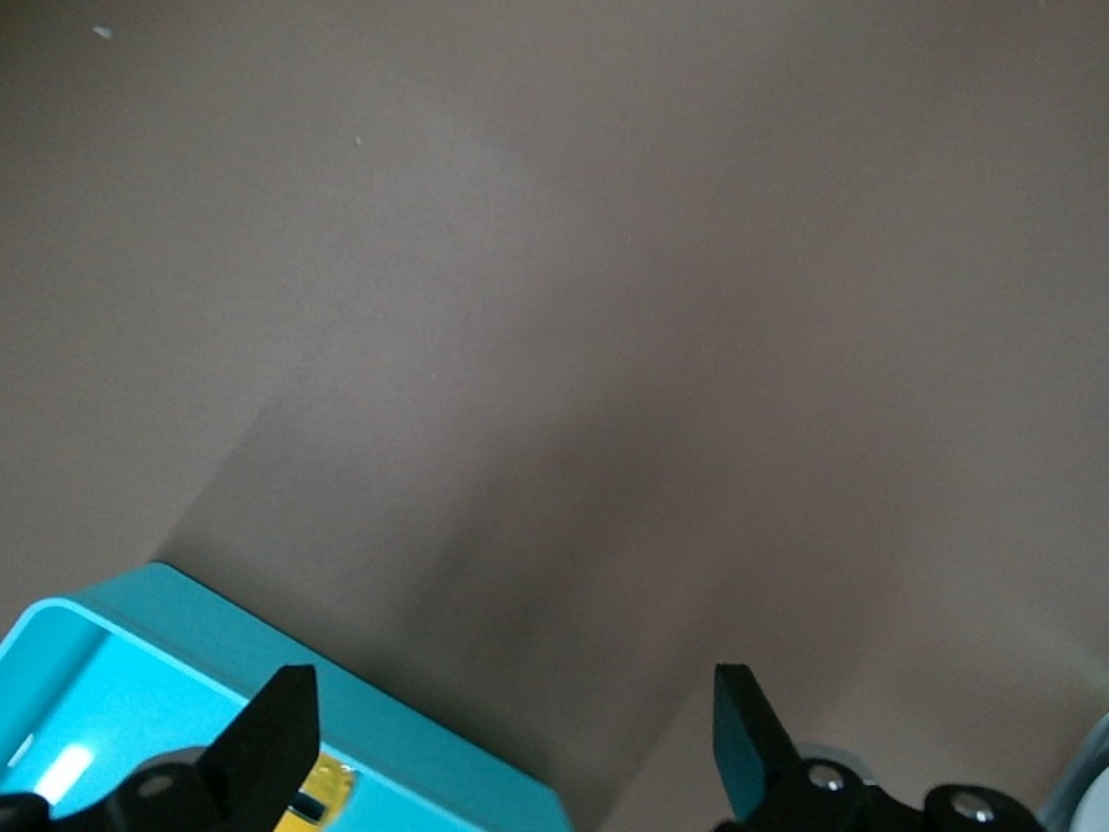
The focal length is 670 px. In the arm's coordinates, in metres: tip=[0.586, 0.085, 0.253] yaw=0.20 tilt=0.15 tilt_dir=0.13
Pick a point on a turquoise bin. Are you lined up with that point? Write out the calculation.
Turquoise bin: pixel (125, 671)
Spot straight below the gripper: (483, 486)
Error right in the image ≈ -0.213 m
Error up in the image ≈ -0.099 m
Image right, in the arm's axes = (cos(yaw), sin(yaw)) = (cos(0.20), sin(0.20)) = (0.980, 0.199)
Image up, in the arm's axes = (-sin(yaw), cos(yaw)) = (-0.199, 0.980)
Move = error right × image right + error up × image up = -0.213 × (0.980, 0.199) + (-0.099) × (-0.199, 0.980) = (-0.189, -0.139) m
Target = tip + move = (0.586, 0.085) + (-0.189, -0.139) = (0.397, -0.054) m
Distance to move = √((-0.189)² + (-0.139)²) = 0.235 m
Lined up (within 0.02 m)? 0.235 ≥ 0.02, so no
